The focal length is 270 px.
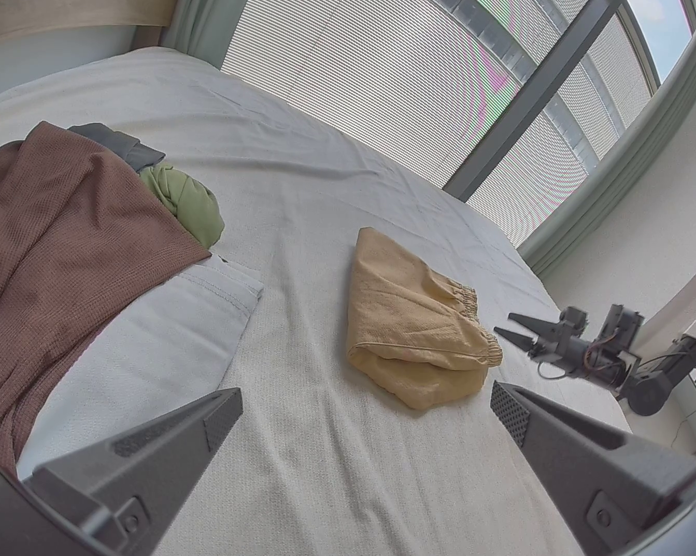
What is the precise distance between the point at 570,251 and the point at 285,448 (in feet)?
7.278

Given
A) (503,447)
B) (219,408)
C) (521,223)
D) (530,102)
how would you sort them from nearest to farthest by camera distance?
(219,408)
(503,447)
(530,102)
(521,223)

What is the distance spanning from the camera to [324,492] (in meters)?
0.193

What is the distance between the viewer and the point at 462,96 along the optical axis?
1083mm

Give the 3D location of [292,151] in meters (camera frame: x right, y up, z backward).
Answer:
(-0.135, 0.299, -0.595)

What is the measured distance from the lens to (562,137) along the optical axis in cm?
114.7

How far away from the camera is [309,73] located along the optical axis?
945mm

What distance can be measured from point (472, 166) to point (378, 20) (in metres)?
0.883

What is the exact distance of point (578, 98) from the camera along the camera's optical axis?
973mm

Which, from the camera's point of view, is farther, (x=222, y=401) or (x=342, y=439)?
(x=342, y=439)

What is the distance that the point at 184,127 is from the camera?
41.7 centimetres

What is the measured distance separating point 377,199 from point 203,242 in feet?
1.598

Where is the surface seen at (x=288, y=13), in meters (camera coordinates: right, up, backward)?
(-0.253, 1.036, -0.758)

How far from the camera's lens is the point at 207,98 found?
559 mm

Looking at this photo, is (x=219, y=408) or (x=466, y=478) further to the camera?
(x=466, y=478)

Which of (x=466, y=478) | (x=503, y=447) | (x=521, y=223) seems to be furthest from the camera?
(x=521, y=223)

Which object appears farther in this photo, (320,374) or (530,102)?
(530,102)

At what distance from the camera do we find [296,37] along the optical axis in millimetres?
832

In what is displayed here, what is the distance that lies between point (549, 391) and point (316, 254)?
0.556 meters

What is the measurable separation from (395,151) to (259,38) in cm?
82.4

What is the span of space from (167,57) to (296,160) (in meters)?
0.668

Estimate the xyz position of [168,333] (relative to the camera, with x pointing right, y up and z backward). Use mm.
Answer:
(-140, -45, -187)

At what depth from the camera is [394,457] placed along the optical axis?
24.6cm
